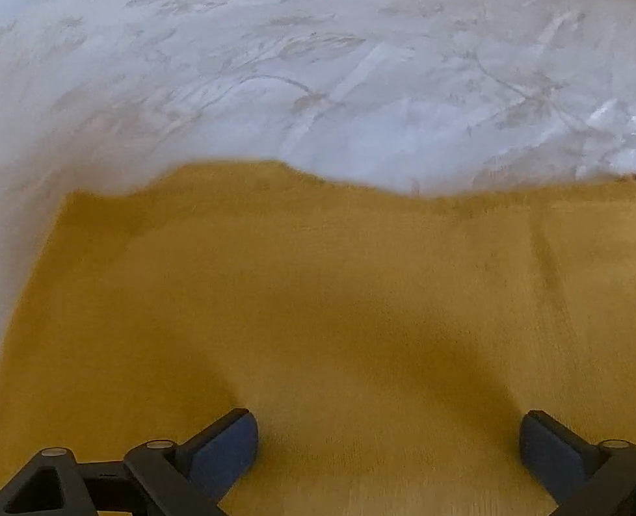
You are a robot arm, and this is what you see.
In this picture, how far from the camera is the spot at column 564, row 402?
~13.8 centimetres

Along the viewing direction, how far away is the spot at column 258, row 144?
~27.2 centimetres

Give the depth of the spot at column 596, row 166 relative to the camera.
~23.2 centimetres

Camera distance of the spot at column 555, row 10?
~39.7 centimetres

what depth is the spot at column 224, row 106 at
~30.8 centimetres

